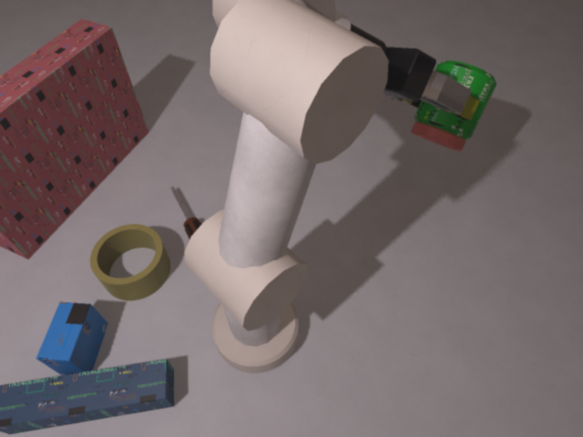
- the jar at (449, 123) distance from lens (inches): 19.9
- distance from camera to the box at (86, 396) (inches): 18.0
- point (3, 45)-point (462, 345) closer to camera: point (462, 345)
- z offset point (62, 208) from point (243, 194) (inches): 12.3
